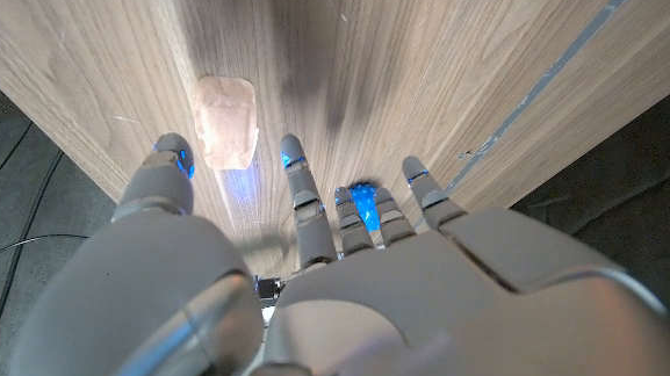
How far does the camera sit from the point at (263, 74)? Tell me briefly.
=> Depth: 0.193 meters.
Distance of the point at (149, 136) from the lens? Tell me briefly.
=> Depth: 0.209 meters.
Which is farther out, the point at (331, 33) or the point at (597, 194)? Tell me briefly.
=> The point at (597, 194), I'd say.
